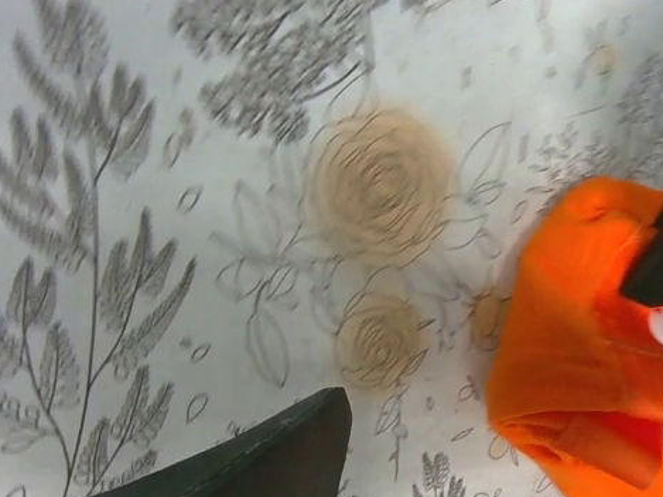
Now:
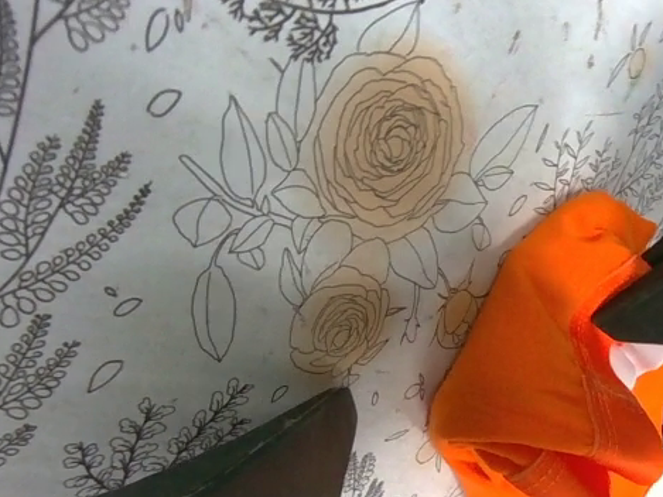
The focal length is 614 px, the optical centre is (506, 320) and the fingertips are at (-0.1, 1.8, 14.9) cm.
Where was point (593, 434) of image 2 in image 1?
[620, 390]
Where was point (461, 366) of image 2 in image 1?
[499, 360]
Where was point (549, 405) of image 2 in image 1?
[571, 377]
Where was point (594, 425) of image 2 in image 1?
[621, 383]
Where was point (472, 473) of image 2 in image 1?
[544, 457]
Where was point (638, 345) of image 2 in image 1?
out of view
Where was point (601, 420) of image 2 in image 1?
[629, 377]
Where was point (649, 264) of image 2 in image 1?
[656, 228]
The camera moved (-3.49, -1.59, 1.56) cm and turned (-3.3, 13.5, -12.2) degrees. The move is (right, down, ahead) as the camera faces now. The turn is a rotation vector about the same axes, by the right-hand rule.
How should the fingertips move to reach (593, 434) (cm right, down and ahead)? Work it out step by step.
Same point in image 1: (620, 390)
Lens distortion: small
Corrected for the turn = (620, 390) rotated by (3.3, -13.5, 12.2) degrees = (462, 361)
Disparity in x = 462 - 593 = -131 px
Pixels from centre = 462 - 506 = -44 px
Depth = (focal length * move right - pixels from centre * move ahead) / disparity = (614 * (-3.49) - (-44) * 1.56) / (-131) = (-2142.86 - (-68.64)) / (-131) = -2074.22 / (-131) = 15.8 cm
Right of the camera = (x - centre x) * depth / focal length = (593 - 506) * 15.8 / 614 = 2.2 cm
Down from the camera = (y - centre y) * depth / focal length = (434 - 320) * 15.8 / 614 = 2.9 cm
Offset = (right, down, depth) - fingertips = (2.2, 2.9, 15.8) - (-0.1, 1.8, 14.9) = (2.3, 1.1, 0.9) cm
Between the fingers? maybe
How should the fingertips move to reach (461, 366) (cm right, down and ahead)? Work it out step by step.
Same point in image 1: (499, 360)
Lens distortion: small
Corrected for the turn = (499, 360) rotated by (3.3, -13.5, 12.2) degrees = (348, 307)
Disparity in x = 348 - 461 = -113 px
Pixels from centre = 348 - 506 = -158 px
Depth = (focal length * move right - pixels from centre * move ahead) / disparity = (614 * (-3.49) - (-158) * 1.56) / (-113) = (-2142.86 - (-246.48)) / (-113) = -1896.38 / (-113) = 16.8 cm
Right of the camera = (x - centre x) * depth / focal length = (461 - 506) * 16.8 / 614 = -1.2 cm
Down from the camera = (y - centre y) * depth / focal length = (366 - 320) * 16.8 / 614 = 1.3 cm
Offset = (right, down, depth) - fingertips = (-1.2, 1.3, 16.8) - (-0.1, 1.8, 14.9) = (-1.1, -0.5, 1.9) cm
Between the fingers? no
